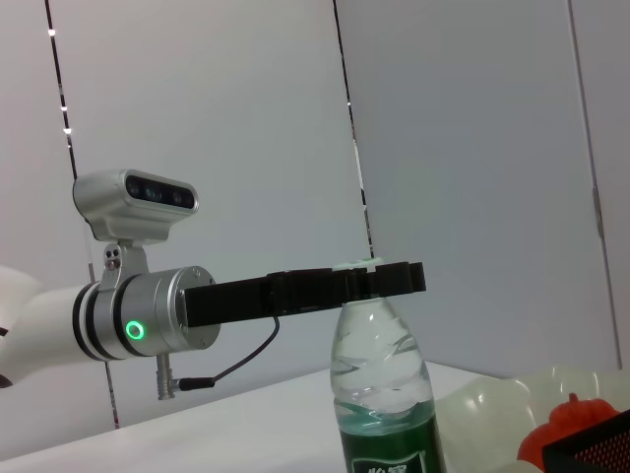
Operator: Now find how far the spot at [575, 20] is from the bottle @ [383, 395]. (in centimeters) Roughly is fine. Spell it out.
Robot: forty-two centimetres
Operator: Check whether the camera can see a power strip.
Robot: no
